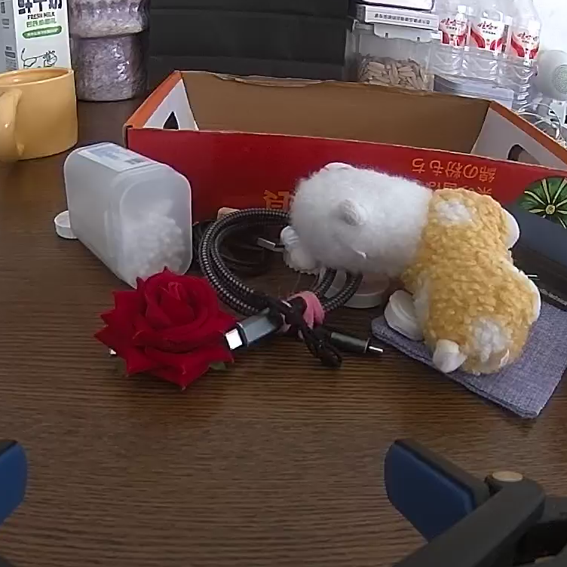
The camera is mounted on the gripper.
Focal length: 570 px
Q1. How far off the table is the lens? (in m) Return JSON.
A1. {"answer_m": 0.168}

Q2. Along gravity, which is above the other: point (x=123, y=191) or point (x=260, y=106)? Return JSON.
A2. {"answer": "point (x=123, y=191)"}

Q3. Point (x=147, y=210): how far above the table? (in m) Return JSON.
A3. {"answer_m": 0.048}

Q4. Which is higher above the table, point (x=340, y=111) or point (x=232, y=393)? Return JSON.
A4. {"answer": "point (x=340, y=111)"}

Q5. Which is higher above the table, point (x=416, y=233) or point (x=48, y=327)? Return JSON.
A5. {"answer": "point (x=416, y=233)"}

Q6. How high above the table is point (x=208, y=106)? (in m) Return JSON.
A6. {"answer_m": 0.037}

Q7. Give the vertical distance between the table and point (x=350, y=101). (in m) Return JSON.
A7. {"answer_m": 0.051}

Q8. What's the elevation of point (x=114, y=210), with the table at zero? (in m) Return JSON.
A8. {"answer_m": 0.049}

